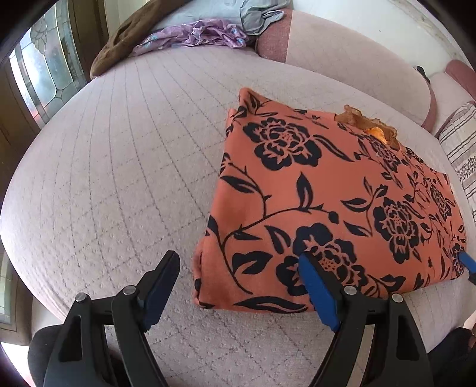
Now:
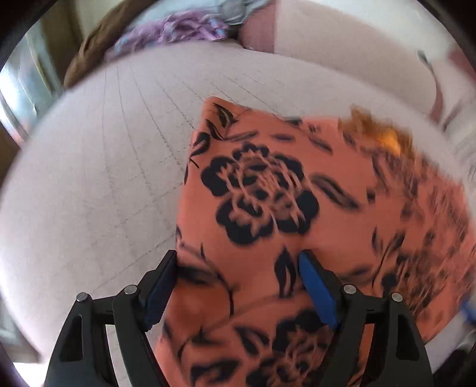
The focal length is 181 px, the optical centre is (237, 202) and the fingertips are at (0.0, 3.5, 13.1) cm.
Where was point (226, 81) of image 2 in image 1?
[248, 80]
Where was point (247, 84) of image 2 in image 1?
[264, 85]
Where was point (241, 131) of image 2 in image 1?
[266, 111]
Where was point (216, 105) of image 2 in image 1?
[249, 93]
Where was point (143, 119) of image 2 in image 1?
[184, 100]
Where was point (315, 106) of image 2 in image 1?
[318, 105]
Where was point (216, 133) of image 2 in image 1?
[249, 109]
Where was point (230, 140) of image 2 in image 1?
[258, 115]
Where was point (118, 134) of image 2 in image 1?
[161, 108]
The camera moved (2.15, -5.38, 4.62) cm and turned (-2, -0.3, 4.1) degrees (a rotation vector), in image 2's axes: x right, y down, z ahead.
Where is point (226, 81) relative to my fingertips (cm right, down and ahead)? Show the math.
In image 1: (248, 80)
Lens distortion: too large to triangulate
Estimated depth ≈ 22.4 cm
Right of the camera ≈ -1.7 cm
Down from the camera ≈ -18.0 cm
Offset = (right, down, depth) − fingertips = (-1.7, -18.0, 22.4) − (0.0, 3.5, 13.1) = (-1.7, -21.5, 9.3) cm
Would the fingertips close on that exact spot? no
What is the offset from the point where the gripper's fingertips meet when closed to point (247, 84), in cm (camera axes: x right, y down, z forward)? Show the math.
In image 1: (264, 85)
Lens distortion: too large to triangulate
Estimated depth ≈ 22.1 cm
Right of the camera ≈ 1.4 cm
Down from the camera ≈ -17.1 cm
Offset = (right, down, depth) − fingertips = (1.4, -17.1, 22.1) − (0.0, 3.5, 13.1) = (1.4, -20.6, 9.0) cm
Would the fingertips close on that exact spot? no
